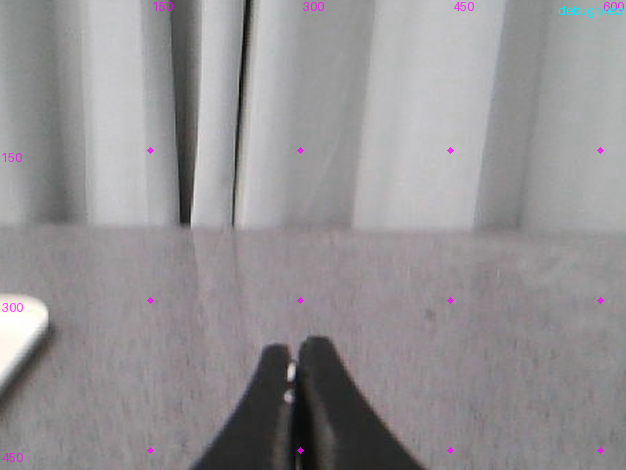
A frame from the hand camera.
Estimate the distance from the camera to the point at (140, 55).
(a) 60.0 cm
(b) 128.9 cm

a

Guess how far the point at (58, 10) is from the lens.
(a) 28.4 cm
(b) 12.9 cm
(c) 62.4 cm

c

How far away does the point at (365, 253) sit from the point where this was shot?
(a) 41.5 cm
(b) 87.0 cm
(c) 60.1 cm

c

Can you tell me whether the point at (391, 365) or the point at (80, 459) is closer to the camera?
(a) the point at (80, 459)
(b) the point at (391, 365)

a

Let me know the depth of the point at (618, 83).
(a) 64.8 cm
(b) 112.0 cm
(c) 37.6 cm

a

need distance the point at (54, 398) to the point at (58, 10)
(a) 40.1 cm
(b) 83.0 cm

a

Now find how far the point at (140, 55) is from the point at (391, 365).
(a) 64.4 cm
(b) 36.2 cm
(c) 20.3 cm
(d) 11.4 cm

b

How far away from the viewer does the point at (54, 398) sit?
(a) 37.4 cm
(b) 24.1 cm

a

